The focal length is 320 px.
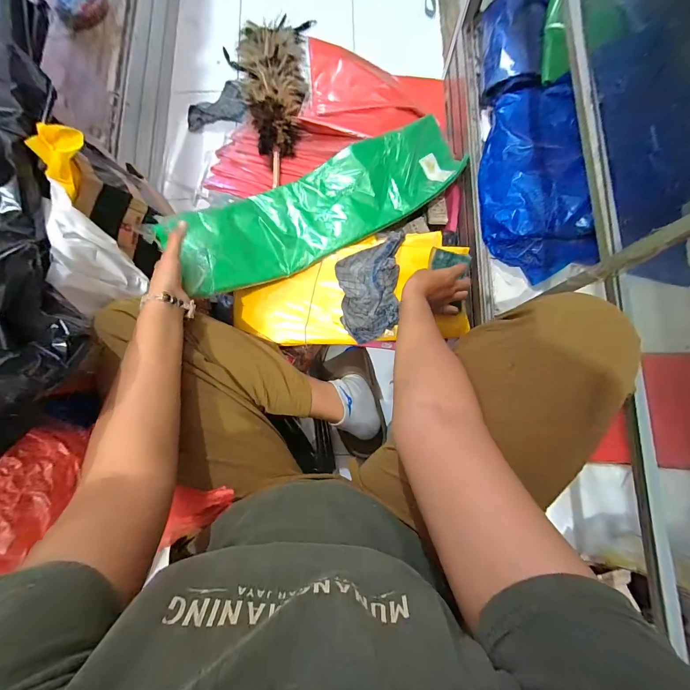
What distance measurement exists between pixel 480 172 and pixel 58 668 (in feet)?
2.514

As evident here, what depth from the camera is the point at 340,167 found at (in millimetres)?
592

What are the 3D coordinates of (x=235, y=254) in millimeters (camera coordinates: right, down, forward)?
(-177, -146, 513)

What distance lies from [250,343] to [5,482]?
293mm

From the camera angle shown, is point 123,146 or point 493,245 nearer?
point 493,245

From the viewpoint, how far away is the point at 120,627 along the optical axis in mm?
172

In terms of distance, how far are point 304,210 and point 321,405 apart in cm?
35.3

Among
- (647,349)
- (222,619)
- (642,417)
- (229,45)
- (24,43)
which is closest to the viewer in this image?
(222,619)

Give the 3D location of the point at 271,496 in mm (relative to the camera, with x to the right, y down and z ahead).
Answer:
(-82, 169, 355)

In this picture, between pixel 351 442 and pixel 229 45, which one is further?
pixel 229 45

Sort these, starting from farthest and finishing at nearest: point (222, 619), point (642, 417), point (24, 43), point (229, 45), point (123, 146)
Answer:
1. point (229, 45)
2. point (123, 146)
3. point (24, 43)
4. point (642, 417)
5. point (222, 619)

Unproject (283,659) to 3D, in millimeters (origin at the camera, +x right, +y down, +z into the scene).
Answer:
(-32, 165, 166)

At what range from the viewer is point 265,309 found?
567 millimetres

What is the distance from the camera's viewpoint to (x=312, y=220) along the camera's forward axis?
0.575 m

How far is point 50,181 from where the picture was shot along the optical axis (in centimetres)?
38.1

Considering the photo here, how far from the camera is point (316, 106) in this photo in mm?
681

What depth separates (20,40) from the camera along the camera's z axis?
38.3cm

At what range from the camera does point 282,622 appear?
18.7 cm

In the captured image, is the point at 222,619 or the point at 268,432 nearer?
the point at 222,619

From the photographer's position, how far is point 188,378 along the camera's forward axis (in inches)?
16.57

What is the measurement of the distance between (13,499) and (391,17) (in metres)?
1.214

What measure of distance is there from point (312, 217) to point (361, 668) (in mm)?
580

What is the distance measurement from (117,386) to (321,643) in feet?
1.001
